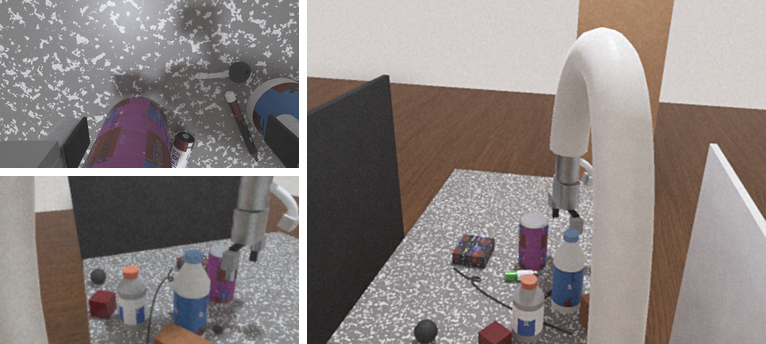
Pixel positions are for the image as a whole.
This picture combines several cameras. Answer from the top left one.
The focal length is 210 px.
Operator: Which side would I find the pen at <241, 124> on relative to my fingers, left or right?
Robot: right
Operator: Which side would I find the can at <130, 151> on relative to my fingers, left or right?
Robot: left
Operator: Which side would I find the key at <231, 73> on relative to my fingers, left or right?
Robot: right
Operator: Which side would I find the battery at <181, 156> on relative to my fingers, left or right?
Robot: right
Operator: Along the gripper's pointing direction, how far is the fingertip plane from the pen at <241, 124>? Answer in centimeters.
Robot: 9.9cm
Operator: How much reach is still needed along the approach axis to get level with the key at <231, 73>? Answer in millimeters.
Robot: 105mm
